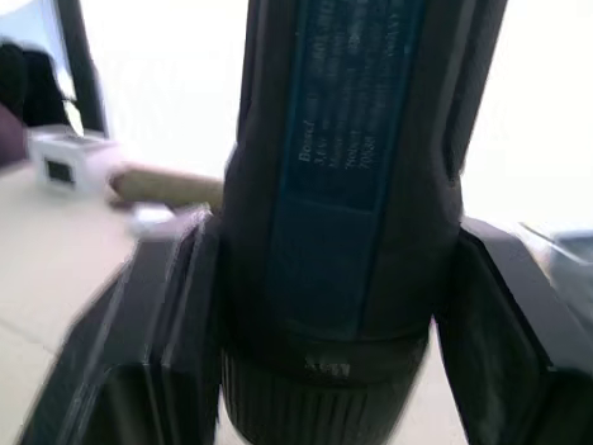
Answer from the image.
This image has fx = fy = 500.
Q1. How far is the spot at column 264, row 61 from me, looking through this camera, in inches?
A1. approx. 2.5 inches

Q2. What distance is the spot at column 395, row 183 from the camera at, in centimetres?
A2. approx. 6.6 centimetres

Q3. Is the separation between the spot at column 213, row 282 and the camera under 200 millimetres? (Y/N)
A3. Y

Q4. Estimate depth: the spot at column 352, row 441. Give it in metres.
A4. approx. 0.088 metres

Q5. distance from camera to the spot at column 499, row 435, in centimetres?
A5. approx. 6.7 centimetres

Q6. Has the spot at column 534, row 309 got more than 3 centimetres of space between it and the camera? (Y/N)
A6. Y

